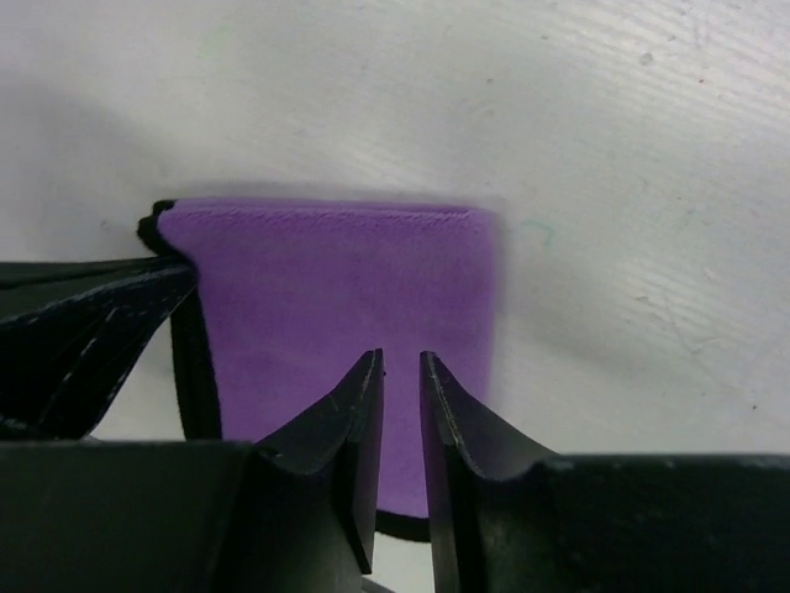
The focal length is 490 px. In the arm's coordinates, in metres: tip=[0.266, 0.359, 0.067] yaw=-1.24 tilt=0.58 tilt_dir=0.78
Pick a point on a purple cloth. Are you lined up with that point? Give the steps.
Purple cloth: at (311, 284)
Where the gripper would land: (434, 308)
Gap right in the image ≈ -0.051 m
Gap up in the image ≈ 0.006 m
Image right, in the arm's axes = (cos(yaw), sin(yaw)) = (cos(-1.24), sin(-1.24)) = (0.325, -0.946)
Image up, in the arm's axes = (-sin(yaw), cos(yaw)) = (0.946, 0.325)
Move = gap right · image right + gap up · image up = -0.051 · (0.325, -0.946) + 0.006 · (0.946, 0.325) = (-0.011, 0.050) m
Target = tip + move = (0.266, 0.359) + (-0.011, 0.050) = (0.255, 0.409) m
Length of the move = √((-0.011)² + 0.050²) = 0.051 m
Lined up (within 0.02 m)? 0.051 ≥ 0.02, so no
